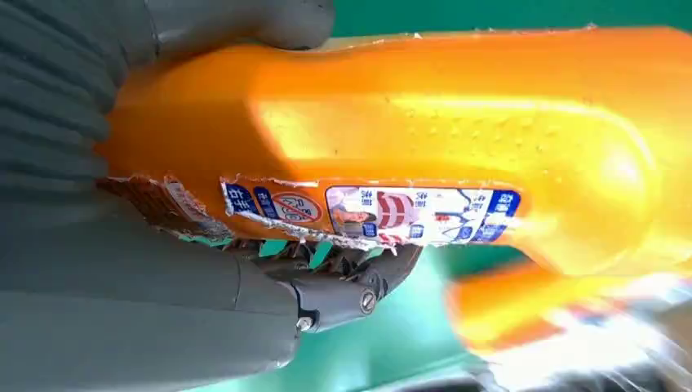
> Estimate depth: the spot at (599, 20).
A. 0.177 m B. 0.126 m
A.
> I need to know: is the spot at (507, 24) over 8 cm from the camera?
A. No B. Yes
B.
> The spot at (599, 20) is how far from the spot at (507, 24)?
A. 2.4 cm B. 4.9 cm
B.
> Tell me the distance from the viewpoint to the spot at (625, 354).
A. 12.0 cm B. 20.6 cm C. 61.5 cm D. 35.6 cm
C.
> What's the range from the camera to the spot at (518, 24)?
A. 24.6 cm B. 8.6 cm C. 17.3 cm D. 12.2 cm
C.
